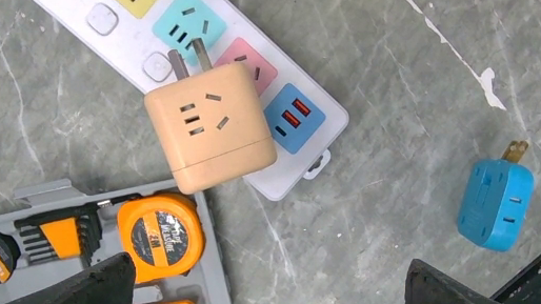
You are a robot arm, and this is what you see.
If someone viewed this photo upside down, would the socket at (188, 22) look higher than the beige plug to them?
No
To push the socket aside, should the gripper travel along the right or left part of the frame?
Left
Reading the image from its top edge downward, does the beige plug come after the socket?
Yes
